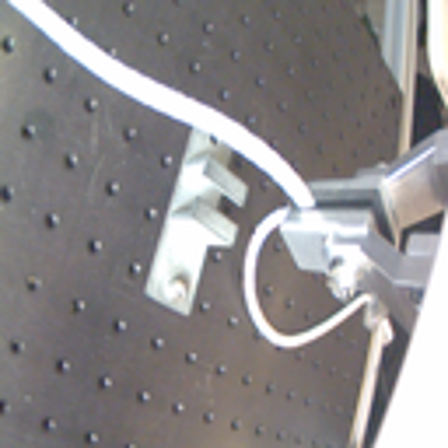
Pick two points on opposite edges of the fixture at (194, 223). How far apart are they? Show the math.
True size ≈ 3.8 cm
Edges: (169, 216), (236, 236)
Apparent size = sqrt((236 - 169)^2 + (236 - 216)^2) = 70 px
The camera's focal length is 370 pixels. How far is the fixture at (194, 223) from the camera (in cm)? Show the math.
Depth = focal length * true size / apparent size = 370 * 3.8 / 70 = 20.1 cm
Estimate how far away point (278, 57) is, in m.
0.271
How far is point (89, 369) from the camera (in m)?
0.183
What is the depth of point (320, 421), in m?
0.305
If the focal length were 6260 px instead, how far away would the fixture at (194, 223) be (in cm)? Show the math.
Depth = focal length * true size / apparent size = 6260 * 3.8 / 70 = 339.8 cm
